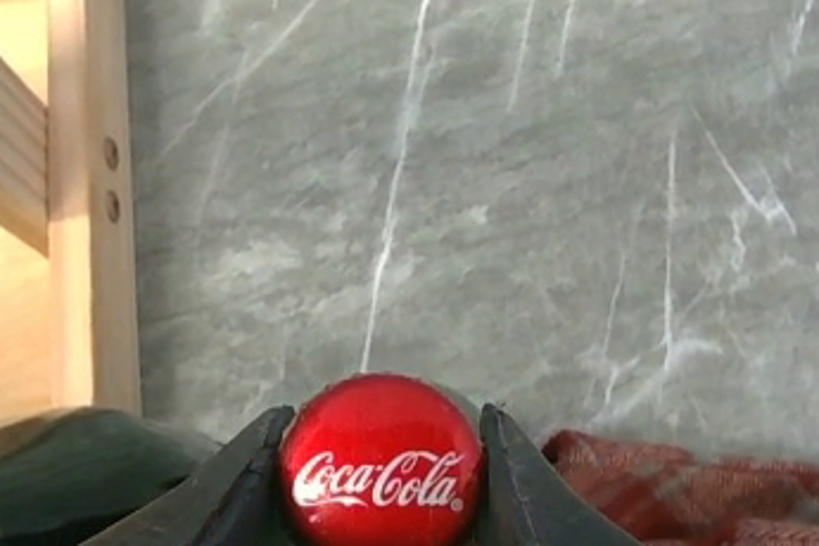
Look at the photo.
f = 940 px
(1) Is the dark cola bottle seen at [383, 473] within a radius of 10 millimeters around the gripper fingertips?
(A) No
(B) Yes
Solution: A
